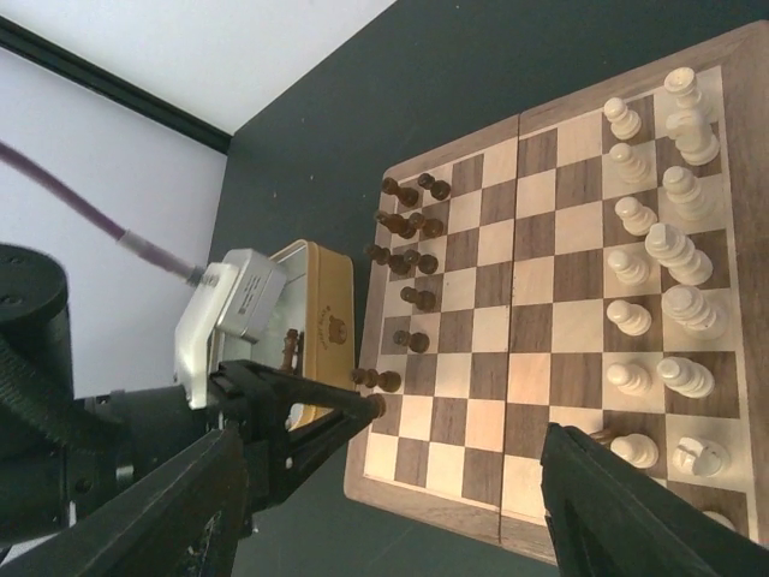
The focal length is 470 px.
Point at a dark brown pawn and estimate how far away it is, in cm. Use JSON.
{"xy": [417, 341], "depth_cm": 34.3}
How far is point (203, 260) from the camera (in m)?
0.838
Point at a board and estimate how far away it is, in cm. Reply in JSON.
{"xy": [524, 343], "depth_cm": 29.1}
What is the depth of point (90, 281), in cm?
70.4
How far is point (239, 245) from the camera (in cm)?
68.9
